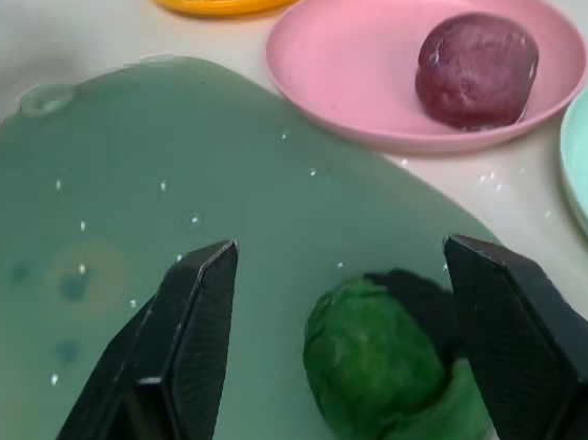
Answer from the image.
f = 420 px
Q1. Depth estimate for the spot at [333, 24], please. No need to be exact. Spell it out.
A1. Thirty-one centimetres

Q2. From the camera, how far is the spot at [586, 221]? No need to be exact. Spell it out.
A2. Eighteen centimetres

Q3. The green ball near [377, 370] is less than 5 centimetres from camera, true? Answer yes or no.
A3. No

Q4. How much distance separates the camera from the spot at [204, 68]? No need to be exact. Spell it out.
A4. Thirty centimetres

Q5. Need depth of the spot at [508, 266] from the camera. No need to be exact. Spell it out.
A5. Seven centimetres

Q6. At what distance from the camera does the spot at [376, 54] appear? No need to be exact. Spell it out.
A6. Twenty-eight centimetres

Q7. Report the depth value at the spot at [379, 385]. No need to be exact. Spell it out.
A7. Eleven centimetres

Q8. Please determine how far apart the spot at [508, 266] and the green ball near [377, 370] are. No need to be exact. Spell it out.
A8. Five centimetres

